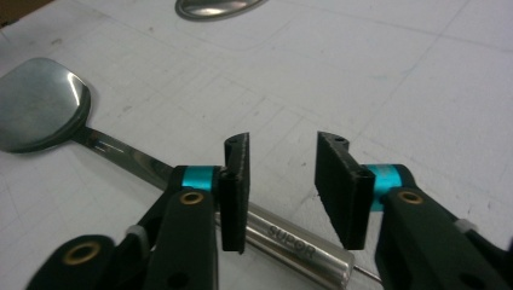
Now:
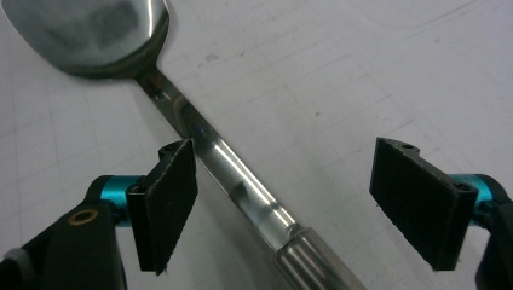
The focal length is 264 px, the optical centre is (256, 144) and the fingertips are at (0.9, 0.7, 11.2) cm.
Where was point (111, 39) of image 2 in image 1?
[47, 119]
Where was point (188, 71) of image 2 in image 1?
[111, 122]
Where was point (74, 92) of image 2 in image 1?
[24, 165]
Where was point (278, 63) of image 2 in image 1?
[173, 95]
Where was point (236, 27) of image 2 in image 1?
[141, 84]
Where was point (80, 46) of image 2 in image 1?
[24, 132]
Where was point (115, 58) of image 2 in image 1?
[53, 131]
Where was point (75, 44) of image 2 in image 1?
[20, 132]
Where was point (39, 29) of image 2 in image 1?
out of view
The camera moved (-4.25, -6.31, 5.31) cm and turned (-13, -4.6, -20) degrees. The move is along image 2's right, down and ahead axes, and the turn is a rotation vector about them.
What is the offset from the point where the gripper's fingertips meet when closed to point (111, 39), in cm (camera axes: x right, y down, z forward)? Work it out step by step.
Same point in image 1: (47, 119)
Lens distortion: small
Corrected for the turn = (47, 119) rotated by (13, 4.6, 20) degrees = (96, -9)
Parallax in y = -9 - 39 = -48 px
Pixels from centre = -9 - 144 = -153 px
Depth = (focal length · move down - pixels from centre · move ahead) / parallax = (264 · (-6.31) - (-153) · 5.31) / (-48) = (-1665.84 - (-812.43)) / (-48) = -853.41 / (-48) = 17.8 cm
Right of the camera = (x - centre x) · depth / focal length = (111 - 256) · 17.8 / 264 = -9.8 cm
Down from the camera = (y - centre y) · depth / focal length = (39 - 144) · 17.8 / 264 = -7.1 cm
From the fingertips = (right, down, depth) - fingertips = (-9.8, -7.1, 17.8) - (0.9, 0.7, 11.2) = (-10.7, -7.8, 6.6) cm
Between the fingers? no
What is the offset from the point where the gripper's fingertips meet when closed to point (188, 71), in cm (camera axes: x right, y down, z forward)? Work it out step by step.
Same point in image 1: (111, 122)
Lens distortion: small
Corrected for the turn = (111, 122) rotated by (13, 4.6, 20) degrees = (156, 16)
Parallax in y = 16 - 71 = -55 px
Pixels from centre = 16 - 144 = -128 px
Depth = (focal length · move down - pixels from centre · move ahead) / parallax = (264 · (-6.31) - (-128) · 5.31) / (-55) = (-1665.84 - (-679.68)) / (-55) = -986.16 / (-55) = 17.9 cm
Right of the camera = (x - centre x) · depth / focal length = (188 - 256) · 17.9 / 264 = -4.6 cm
Down from the camera = (y - centre y) · depth / focal length = (71 - 144) · 17.9 / 264 = -4.9 cm
From the fingertips = (right, down, depth) - fingertips = (-4.6, -4.9, 17.9) - (0.9, 0.7, 11.2) = (-5.5, -5.6, 6.7) cm
Between the fingers? no
